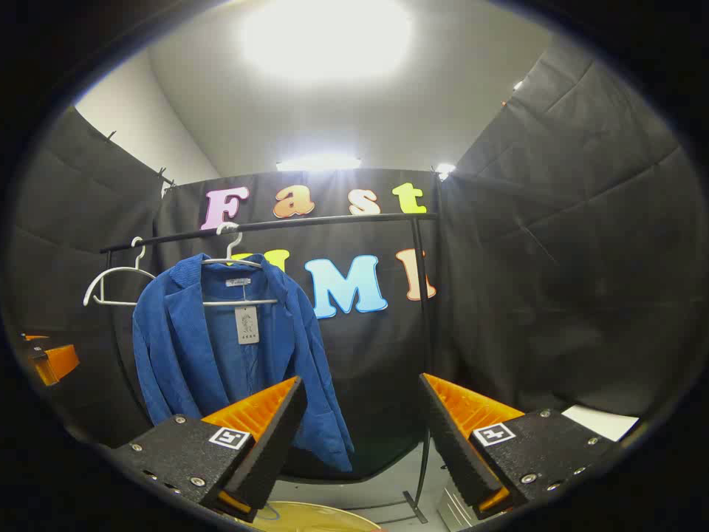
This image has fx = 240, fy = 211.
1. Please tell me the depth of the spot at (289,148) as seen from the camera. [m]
Close to 2.590 m.
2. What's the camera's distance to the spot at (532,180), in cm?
About 57.4 cm.
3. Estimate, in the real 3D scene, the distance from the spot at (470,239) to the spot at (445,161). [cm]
Straight line: 270.8 cm.
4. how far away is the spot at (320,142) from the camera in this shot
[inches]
Its depth is about 100.2 in.
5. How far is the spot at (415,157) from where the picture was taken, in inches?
The spot at (415,157) sits about 117.4 in away.
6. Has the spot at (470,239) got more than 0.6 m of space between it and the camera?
Yes.
